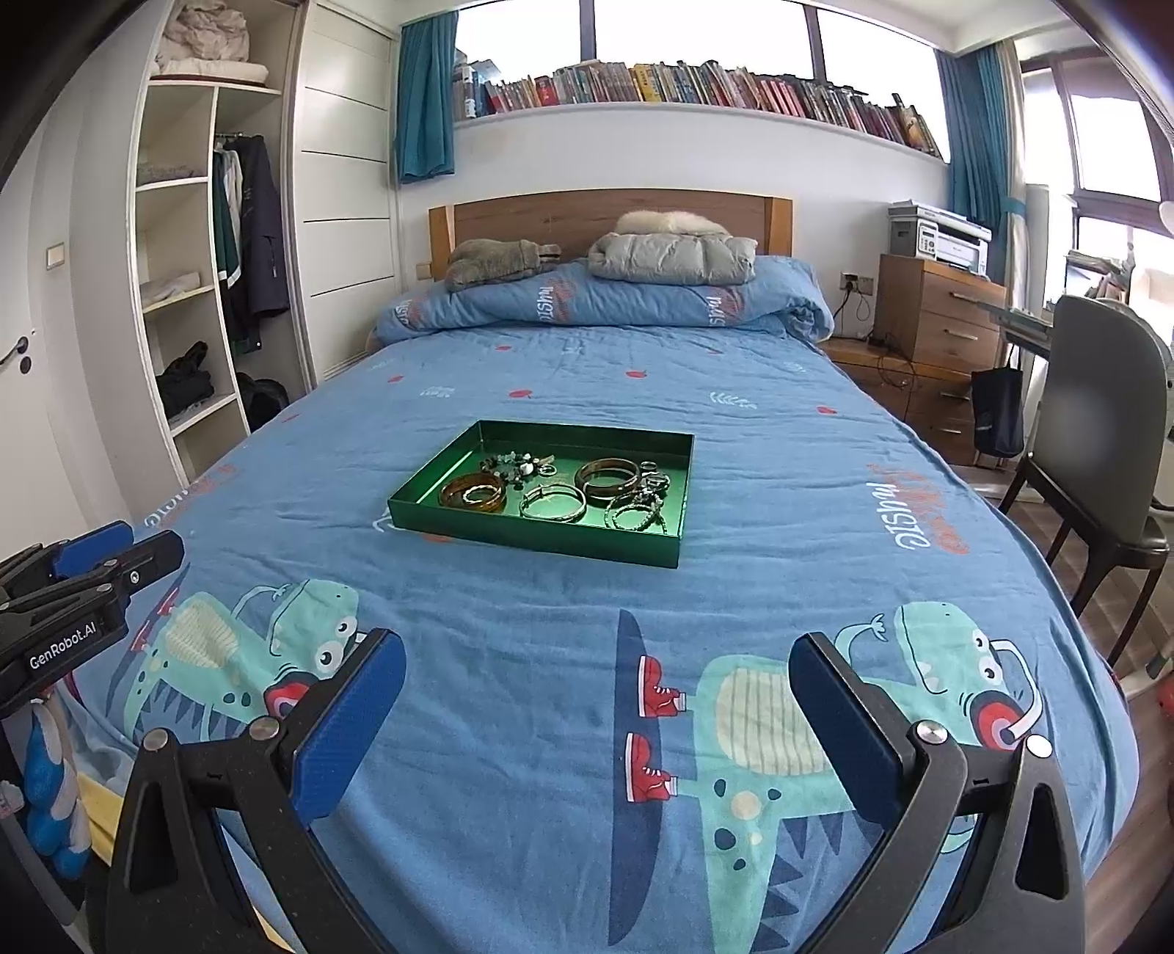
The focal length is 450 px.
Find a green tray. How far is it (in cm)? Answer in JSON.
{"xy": [529, 533], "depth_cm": 41.1}
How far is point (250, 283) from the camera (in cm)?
104.7
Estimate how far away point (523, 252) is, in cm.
136.6
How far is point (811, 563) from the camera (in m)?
0.390
